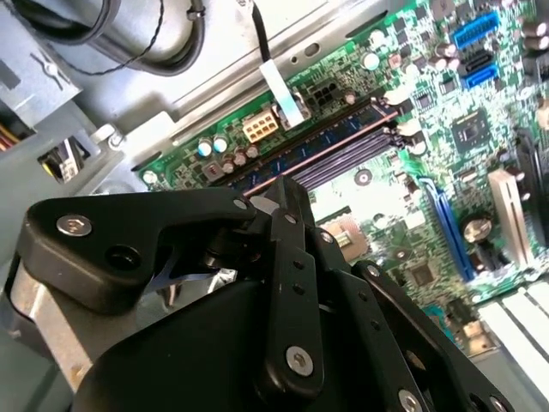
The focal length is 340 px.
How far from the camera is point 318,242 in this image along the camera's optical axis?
118 millimetres

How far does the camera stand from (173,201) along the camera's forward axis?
9.4cm

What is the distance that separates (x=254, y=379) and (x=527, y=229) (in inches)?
10.56

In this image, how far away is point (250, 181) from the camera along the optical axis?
0.194 m

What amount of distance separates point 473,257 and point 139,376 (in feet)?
0.893

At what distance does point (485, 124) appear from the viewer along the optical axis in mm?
210

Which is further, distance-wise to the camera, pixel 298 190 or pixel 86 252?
pixel 298 190

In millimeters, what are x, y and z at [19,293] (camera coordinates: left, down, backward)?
(52, 18, -69)

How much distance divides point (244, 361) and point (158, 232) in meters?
0.035

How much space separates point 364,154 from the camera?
21.0cm

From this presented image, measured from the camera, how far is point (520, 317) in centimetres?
26.7

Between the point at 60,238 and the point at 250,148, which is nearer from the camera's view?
the point at 60,238

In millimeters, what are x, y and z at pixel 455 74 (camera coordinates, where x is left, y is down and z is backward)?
(-105, -76, -195)

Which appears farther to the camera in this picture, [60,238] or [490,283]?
[490,283]

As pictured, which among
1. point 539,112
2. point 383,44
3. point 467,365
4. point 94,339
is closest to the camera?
point 94,339

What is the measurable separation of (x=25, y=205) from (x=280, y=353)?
0.129m

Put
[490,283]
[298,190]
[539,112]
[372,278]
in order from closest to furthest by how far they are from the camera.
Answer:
1. [372,278]
2. [298,190]
3. [539,112]
4. [490,283]

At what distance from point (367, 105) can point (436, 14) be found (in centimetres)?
5.7

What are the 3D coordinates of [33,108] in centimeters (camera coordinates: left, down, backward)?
(10.8, -4.4, -15.2)

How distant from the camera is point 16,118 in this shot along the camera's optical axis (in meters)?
0.191

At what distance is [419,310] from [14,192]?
156 mm

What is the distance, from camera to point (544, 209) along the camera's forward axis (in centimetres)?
23.5

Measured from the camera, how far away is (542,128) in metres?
0.213
